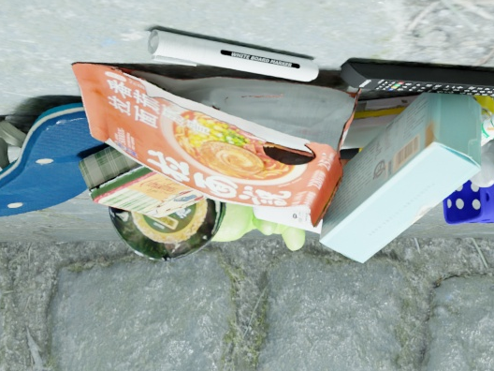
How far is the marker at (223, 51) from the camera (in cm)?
60.0
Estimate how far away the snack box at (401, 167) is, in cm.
74.0
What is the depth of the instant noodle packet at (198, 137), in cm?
72.4
